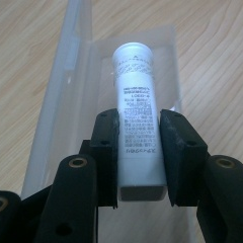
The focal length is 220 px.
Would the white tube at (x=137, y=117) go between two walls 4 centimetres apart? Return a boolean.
true
